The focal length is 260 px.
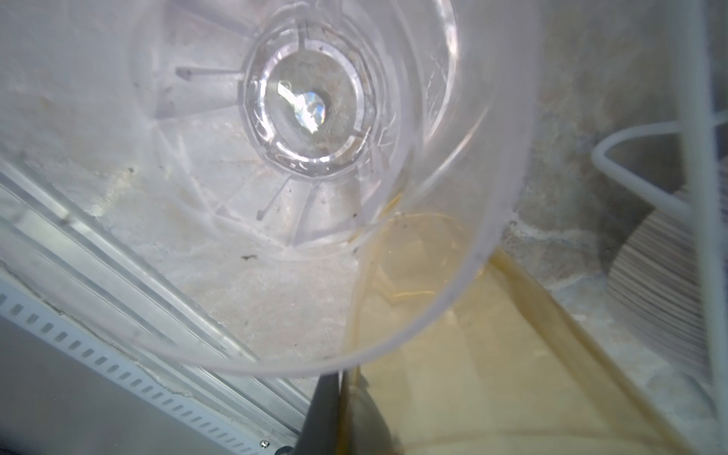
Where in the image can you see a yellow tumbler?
(473, 374)

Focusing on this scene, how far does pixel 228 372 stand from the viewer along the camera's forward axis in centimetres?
21.1

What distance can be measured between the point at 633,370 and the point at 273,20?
29.5cm

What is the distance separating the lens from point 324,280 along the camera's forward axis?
0.522 ft

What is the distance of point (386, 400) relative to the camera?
0.065m

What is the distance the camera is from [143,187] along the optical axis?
5.42 inches

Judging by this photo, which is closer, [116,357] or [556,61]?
[556,61]

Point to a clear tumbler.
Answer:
(275, 157)

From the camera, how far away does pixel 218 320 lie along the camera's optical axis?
18.3 cm

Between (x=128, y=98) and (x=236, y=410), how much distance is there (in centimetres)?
24.3

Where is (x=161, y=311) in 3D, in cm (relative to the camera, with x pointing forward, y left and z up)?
(18.3, 13.1, -5.6)

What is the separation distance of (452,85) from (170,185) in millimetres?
145

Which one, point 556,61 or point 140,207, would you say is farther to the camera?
point 140,207

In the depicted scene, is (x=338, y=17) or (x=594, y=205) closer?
(x=338, y=17)

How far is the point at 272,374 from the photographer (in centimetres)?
20.9

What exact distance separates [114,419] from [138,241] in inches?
9.07

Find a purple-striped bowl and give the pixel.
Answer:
(661, 295)

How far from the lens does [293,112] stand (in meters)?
0.115

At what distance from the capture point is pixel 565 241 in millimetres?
136

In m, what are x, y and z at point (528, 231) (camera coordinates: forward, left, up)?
(0.134, -0.097, -0.002)
